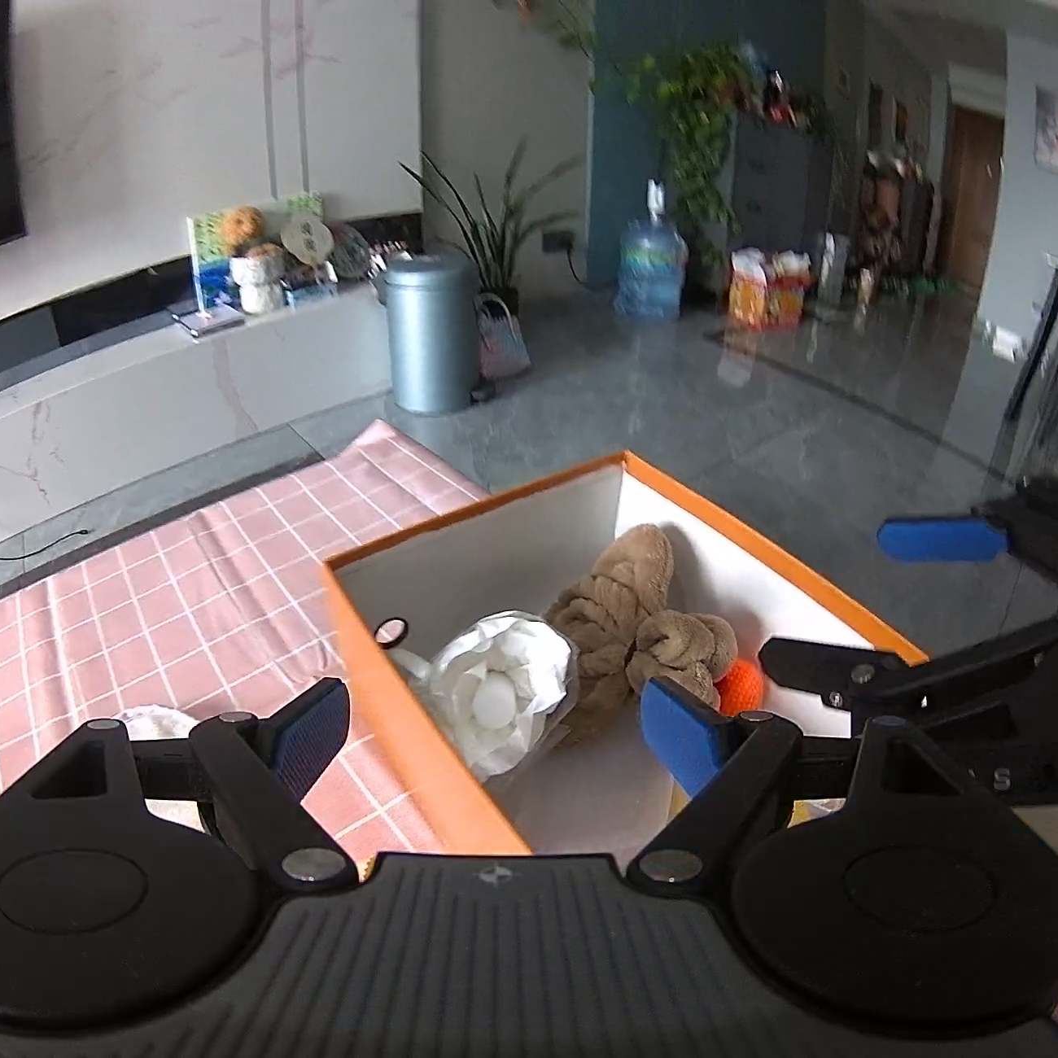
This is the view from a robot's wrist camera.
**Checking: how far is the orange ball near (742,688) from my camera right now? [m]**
The orange ball near (742,688) sits about 0.312 m away.

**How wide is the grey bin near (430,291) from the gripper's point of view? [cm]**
It's about 22.5 cm across.

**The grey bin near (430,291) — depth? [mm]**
It's about 1365 mm away.

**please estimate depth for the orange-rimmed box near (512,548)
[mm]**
352 mm.

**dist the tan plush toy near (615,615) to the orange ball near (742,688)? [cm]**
Roughly 8.4 cm.

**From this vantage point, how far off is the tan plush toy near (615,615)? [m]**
The depth is 0.330 m.

